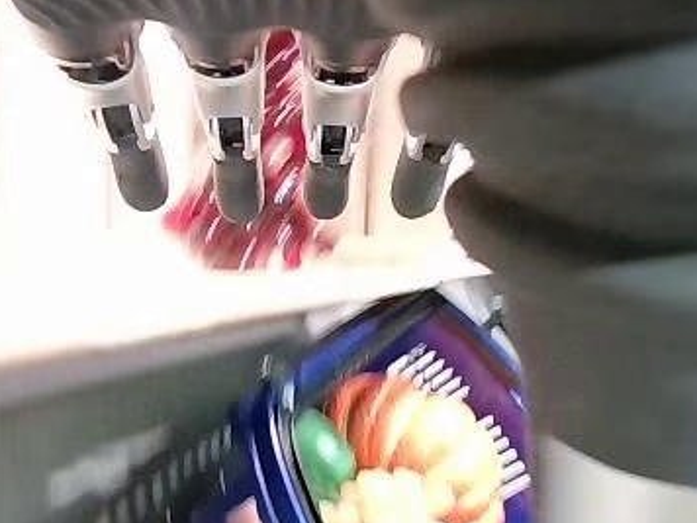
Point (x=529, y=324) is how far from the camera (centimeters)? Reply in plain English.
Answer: Looking through the camera, point (x=529, y=324) is about 7.3cm away.
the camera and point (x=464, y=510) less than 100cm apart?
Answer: Yes.
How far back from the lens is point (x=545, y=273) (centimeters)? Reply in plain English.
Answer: In camera coordinates, point (x=545, y=273) has a depth of 6.7cm.
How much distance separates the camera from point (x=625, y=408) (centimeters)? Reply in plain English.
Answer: Seen from the camera, point (x=625, y=408) lies at a depth of 7.0cm.
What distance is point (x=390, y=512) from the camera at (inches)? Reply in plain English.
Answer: The camera sees point (x=390, y=512) at a depth of 21.1in.
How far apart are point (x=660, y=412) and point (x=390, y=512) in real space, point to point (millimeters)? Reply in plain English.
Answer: A straight line from point (x=660, y=412) to point (x=390, y=512) would be 513mm long.
